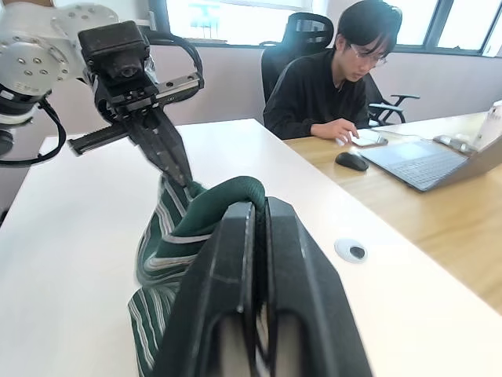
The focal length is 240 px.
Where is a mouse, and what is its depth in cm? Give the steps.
Pixel: (349, 160)
Edge pixels: (337, 156), (368, 166)
Apparent span = √((368 − 337)² + (166 − 156)²) = 33 px
Physical span ≈ 9.8 cm
Distance from the camera = focal length × physical span ÷ apparent span = 240 × 9.8 ÷ 33 = 71.3 cm
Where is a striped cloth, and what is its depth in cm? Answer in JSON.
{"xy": [189, 212], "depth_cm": 11.3}
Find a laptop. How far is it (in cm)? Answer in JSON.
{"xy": [424, 164], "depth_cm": 76.4}
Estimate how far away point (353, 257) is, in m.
0.444
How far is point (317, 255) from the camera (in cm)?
6.7
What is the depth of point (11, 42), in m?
0.216
